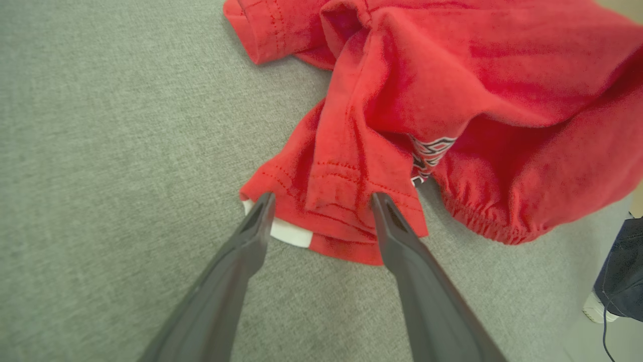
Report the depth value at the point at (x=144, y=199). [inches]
3.9 inches.
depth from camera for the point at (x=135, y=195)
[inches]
3.9 inches.
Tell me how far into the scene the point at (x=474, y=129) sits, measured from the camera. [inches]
4.5 inches.
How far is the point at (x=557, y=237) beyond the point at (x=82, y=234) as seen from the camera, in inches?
3.7 inches.
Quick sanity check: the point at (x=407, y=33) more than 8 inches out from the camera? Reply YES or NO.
NO.
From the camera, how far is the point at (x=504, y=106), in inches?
3.6 inches.
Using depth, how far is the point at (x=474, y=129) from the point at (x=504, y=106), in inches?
1.0 inches.
